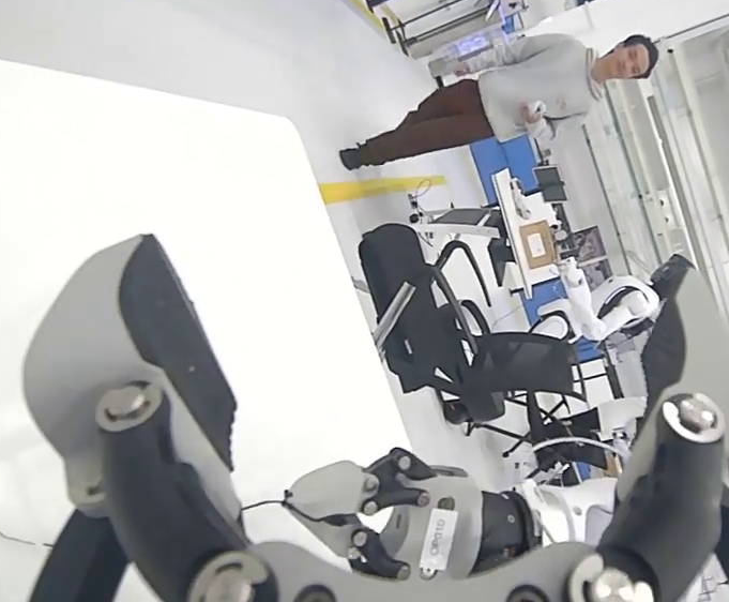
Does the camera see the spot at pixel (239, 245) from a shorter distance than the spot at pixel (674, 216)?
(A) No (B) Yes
B
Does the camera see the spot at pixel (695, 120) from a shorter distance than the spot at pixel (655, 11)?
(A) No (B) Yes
A
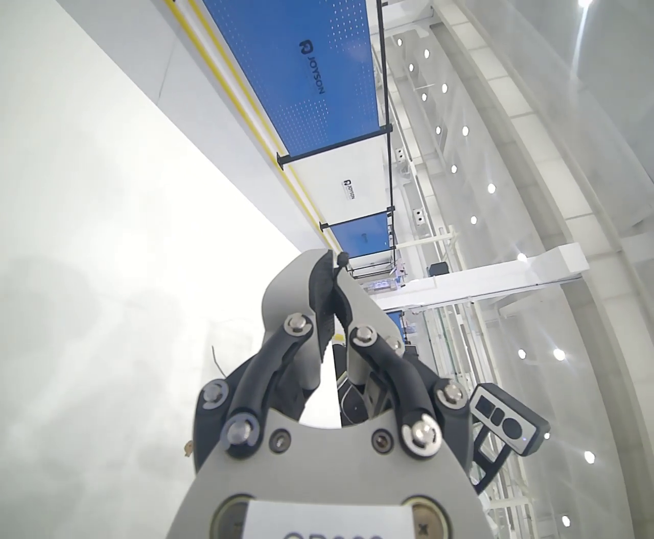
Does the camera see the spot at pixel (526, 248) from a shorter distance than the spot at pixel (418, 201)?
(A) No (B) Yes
B
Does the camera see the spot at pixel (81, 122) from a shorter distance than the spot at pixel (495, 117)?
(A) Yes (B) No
A
